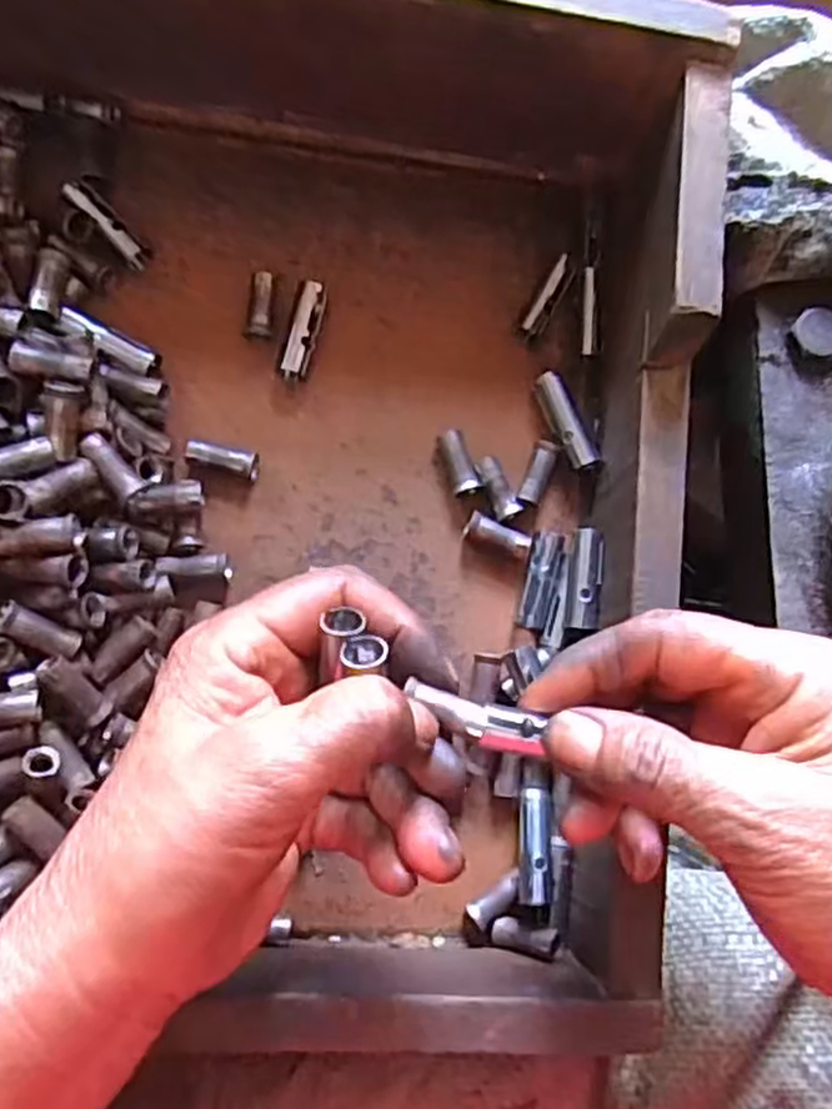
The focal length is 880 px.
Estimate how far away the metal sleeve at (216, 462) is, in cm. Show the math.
Endpoints: (184, 448), (259, 469)
True span ~ 2.8 cm
Span in pixels = sqrt((259 - 184)**2 + (469 - 448)**2) = 78 px
Distance from the camera = focal length * true span / span in pixels = 880 * 2.8 / 78 = 31.6 cm
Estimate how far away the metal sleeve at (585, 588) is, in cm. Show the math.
Endpoints: (589, 527), (582, 635)
True span ~ 4.0 cm
Span in pixels = sqrt((589 - 582)**2 + (635 - 527)**2) = 108 px
Distance from the camera = focal length * true span / span in pixels = 880 * 4.0 / 108 = 32.6 cm
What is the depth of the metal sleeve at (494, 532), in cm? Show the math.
Endpoints: (465, 523), (529, 554)
True span ~ 2.7 cm
Span in pixels = sqrt((529 - 465)**2 + (554 - 523)**2) = 71 px
Distance from the camera = focal length * true span / span in pixels = 880 * 2.7 / 71 = 33.5 cm
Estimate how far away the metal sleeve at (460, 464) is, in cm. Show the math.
Endpoints: (447, 429), (469, 498)
True span ~ 2.8 cm
Span in pixels = sqrt((469 - 447)**2 + (498 - 429)**2) = 72 px
Distance from the camera = focal length * true span / span in pixels = 880 * 2.8 / 72 = 34.2 cm
